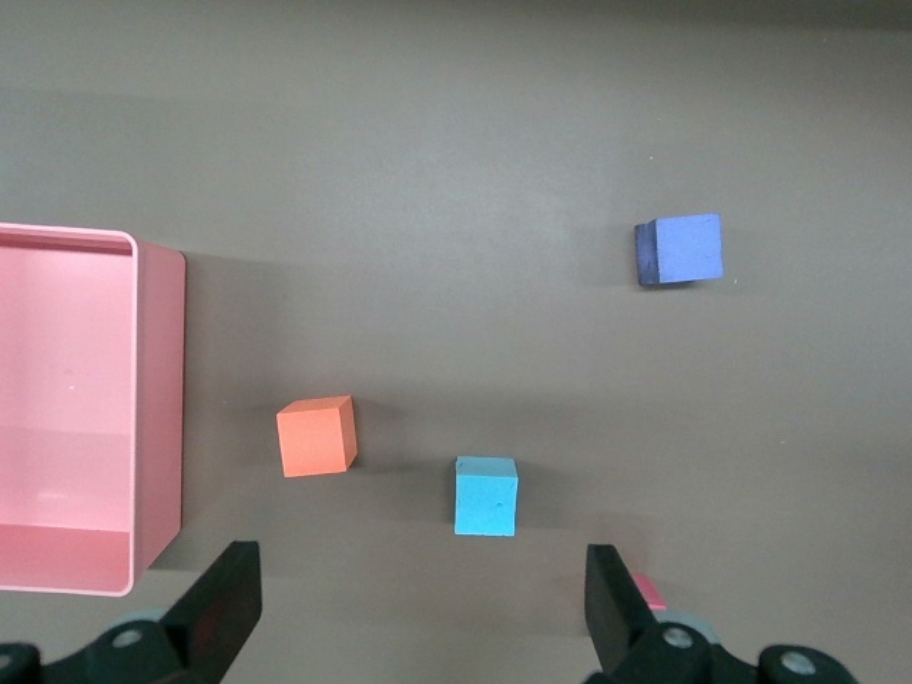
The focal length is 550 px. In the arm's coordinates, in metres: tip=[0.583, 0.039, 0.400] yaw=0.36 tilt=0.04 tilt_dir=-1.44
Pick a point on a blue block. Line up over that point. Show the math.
Blue block: pixel (486, 478)
Going straight down, the gripper lands at: (454, 357)
Error right in the picture ≈ 0.029 m
Error up in the picture ≈ -0.106 m
Picture right, in the arm's axes = (cos(yaw), sin(yaw)) = (cos(0.36), sin(0.36)) = (0.936, 0.352)
Picture up, in the arm's axes = (-sin(yaw), cos(yaw)) = (-0.352, 0.936)
Move = error right × picture right + error up × picture up = 0.029 × (0.936, 0.352) + (-0.106) × (-0.352, 0.936) = (0.064, -0.089) m
Goal = tip + move = (0.583, 0.039) + (0.064, -0.089) = (0.647, -0.050) m
Length of the move = √(0.064² + (-0.089)²) = 0.110 m
Lined up before moving (within 0.02 m)? 0.110 ≥ 0.02, so no
